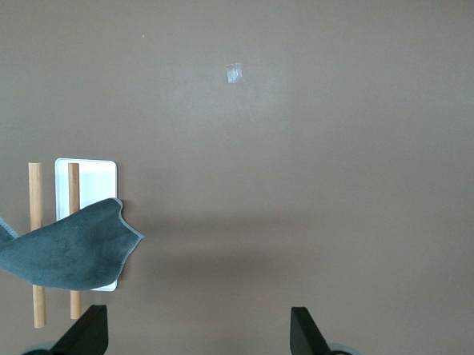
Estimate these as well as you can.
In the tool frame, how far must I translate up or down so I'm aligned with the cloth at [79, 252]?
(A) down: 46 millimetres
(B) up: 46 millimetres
(A) down: 46 millimetres
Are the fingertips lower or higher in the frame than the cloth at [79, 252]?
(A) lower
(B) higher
(A) lower
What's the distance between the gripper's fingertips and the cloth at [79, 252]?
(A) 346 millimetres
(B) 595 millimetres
(A) 346 millimetres
